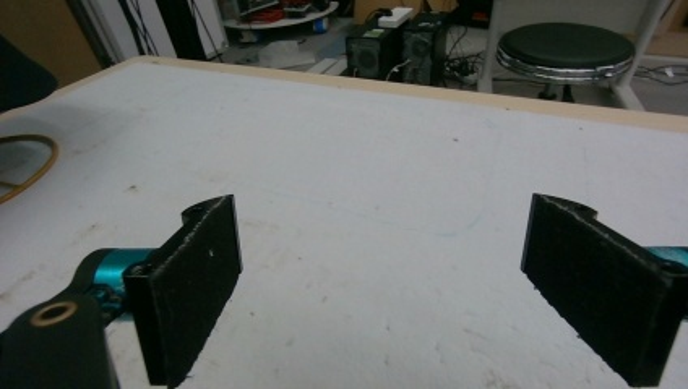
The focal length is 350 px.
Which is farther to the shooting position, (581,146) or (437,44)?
(437,44)

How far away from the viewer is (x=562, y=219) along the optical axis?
0.276 ft

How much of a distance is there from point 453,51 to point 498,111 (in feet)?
6.525

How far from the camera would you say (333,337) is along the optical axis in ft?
0.653

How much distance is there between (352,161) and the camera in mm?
326

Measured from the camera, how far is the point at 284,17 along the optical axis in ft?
8.967

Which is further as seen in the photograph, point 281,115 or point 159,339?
point 281,115

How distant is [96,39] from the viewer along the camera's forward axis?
5.540ft

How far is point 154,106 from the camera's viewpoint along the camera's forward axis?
0.454 meters

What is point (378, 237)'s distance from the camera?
0.829 ft

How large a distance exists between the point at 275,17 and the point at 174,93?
2588mm

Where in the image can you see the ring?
(54, 153)

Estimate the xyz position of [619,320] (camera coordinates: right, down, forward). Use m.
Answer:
(0.054, 0.025, 0.069)

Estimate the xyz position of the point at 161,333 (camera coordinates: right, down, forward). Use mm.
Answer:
(-33, 25, 63)

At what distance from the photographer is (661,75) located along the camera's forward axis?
188.1 cm

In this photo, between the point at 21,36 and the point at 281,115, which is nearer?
the point at 281,115

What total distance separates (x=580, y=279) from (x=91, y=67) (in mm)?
2109

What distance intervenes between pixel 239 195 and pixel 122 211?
0.325ft
